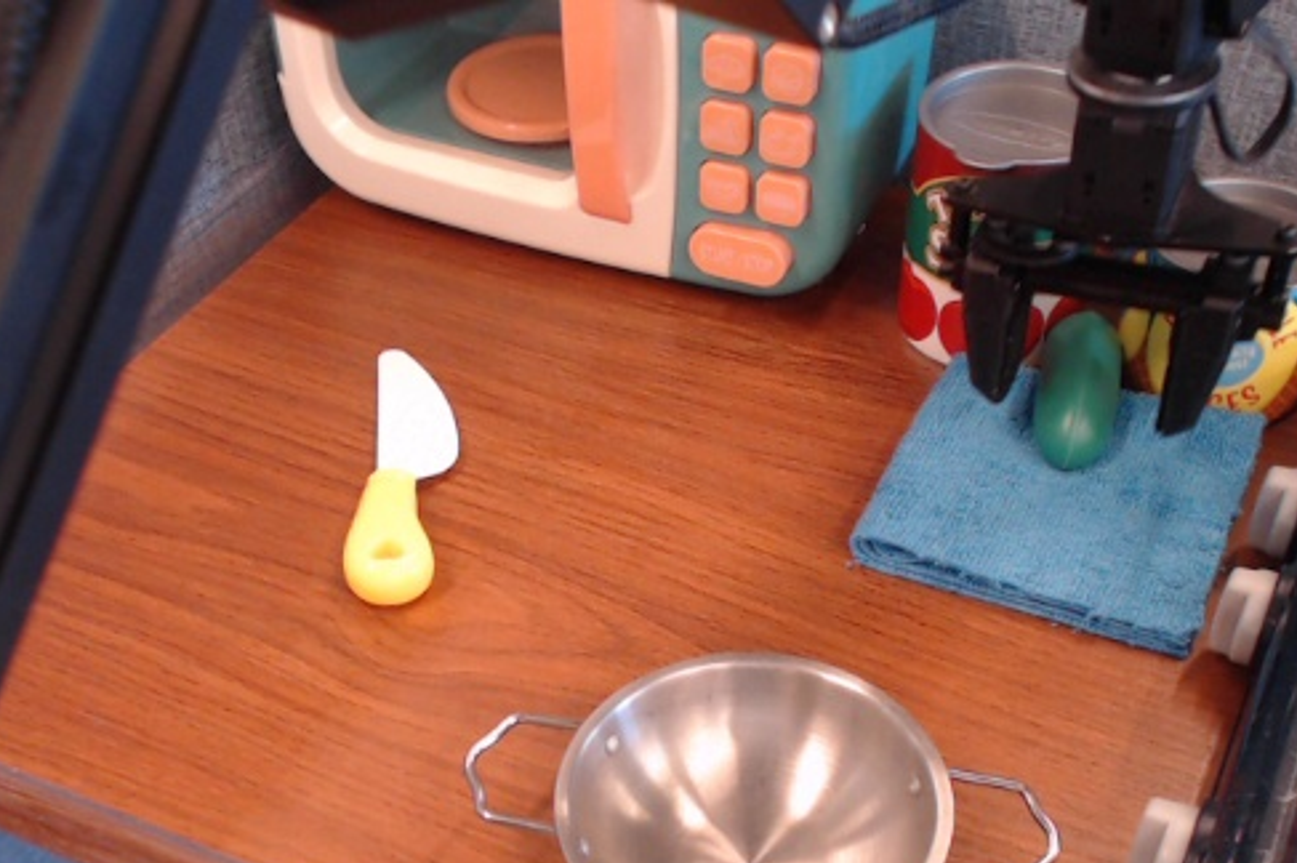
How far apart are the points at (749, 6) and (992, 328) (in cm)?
31.3
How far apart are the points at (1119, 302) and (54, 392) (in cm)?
37.3
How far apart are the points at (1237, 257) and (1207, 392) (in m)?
0.040
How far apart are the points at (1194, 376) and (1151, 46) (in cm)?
10.0
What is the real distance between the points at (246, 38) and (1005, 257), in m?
0.344
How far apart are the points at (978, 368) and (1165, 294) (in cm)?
6.1
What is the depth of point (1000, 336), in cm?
49.7
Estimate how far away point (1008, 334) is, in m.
0.500
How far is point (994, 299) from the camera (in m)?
0.489
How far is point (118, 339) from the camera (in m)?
0.184
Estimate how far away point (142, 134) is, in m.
0.175
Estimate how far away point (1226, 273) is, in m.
0.462
